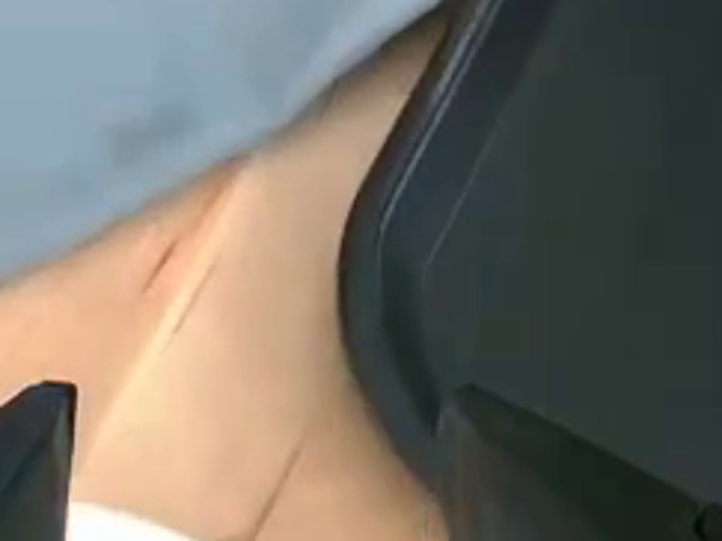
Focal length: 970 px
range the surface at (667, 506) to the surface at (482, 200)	18.9cm
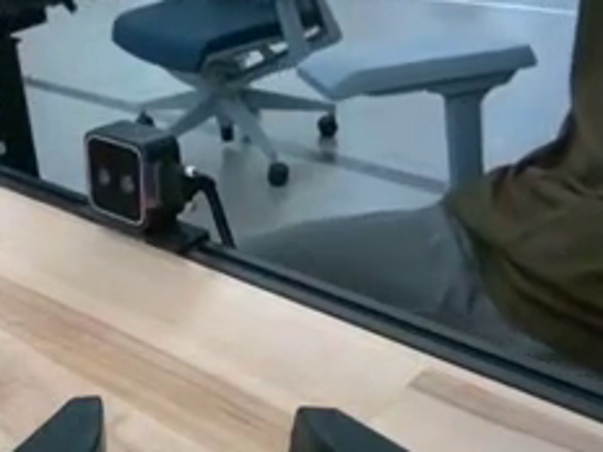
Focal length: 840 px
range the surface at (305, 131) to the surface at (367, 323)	233.9cm
